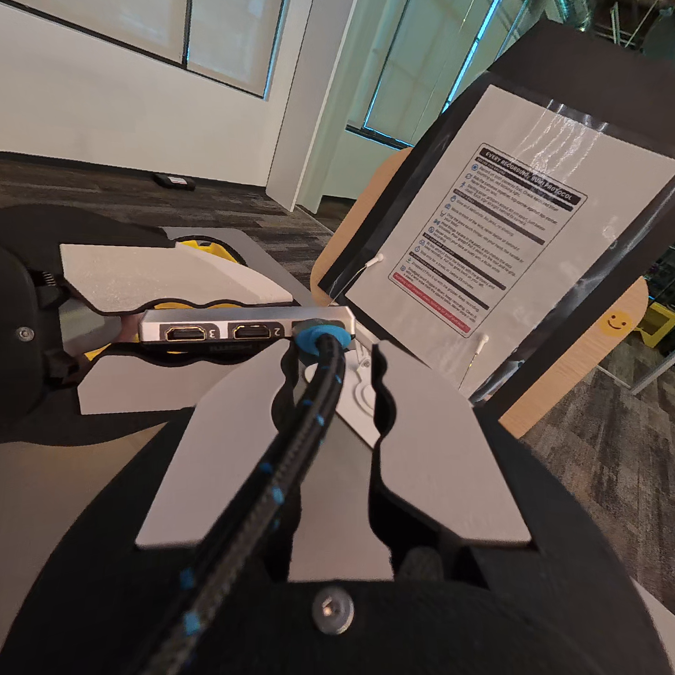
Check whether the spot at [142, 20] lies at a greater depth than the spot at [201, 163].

no

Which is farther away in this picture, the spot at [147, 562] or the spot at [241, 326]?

the spot at [241, 326]

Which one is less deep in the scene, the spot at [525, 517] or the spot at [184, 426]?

the spot at [525, 517]

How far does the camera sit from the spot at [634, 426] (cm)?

264.9 cm

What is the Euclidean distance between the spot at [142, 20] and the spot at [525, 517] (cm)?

328.2 cm

